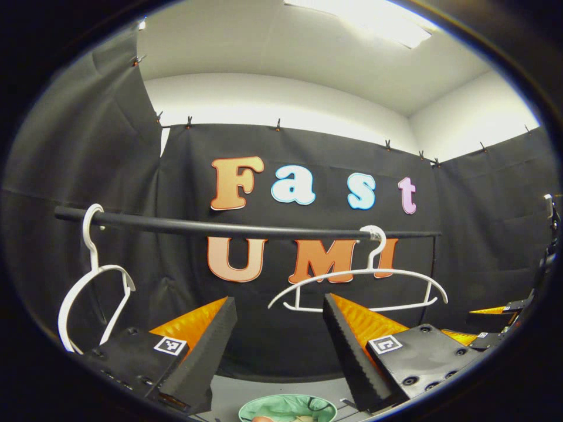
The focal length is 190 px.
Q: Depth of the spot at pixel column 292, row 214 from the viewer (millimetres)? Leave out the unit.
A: 962
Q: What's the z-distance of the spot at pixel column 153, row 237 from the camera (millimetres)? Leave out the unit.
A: 794
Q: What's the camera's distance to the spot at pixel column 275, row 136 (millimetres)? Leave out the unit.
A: 1095
